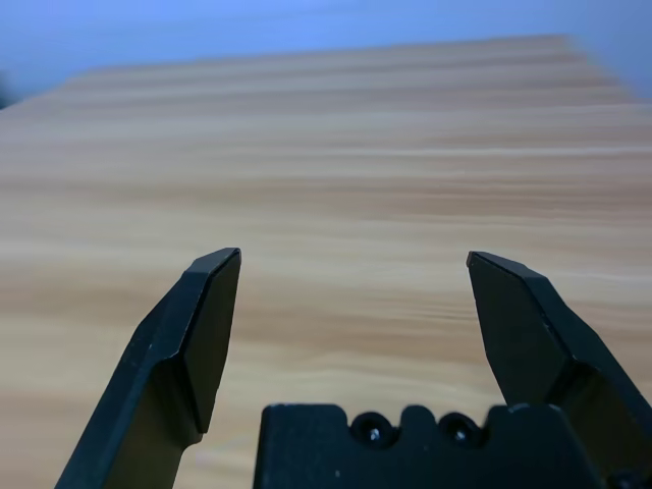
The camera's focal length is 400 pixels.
I need to know: is the point at (x=98, y=229) over 18cm from the camera? Answer yes or no.
Yes

How far do you reckon the point at (x=640, y=258) is from the point at (x=483, y=22)?
Just about 48.3cm.

I need to know: is the point at (x=283, y=194) nearer the camera than the point at (x=90, y=466) is? Answer yes or no.
No

Of the point at (x=614, y=441) and the point at (x=104, y=237), which sits deeper in the scene?
The point at (x=104, y=237) is farther.

Report the depth value at the point at (x=640, y=258).
It's 27.6cm away.

What's the distance to the point at (x=483, y=22) from the camera position?
Looks like 60.8cm.

Judging from the image, how far is the point at (x=98, y=229) from the point at (x=90, y=466)?
It's about 43.6cm.

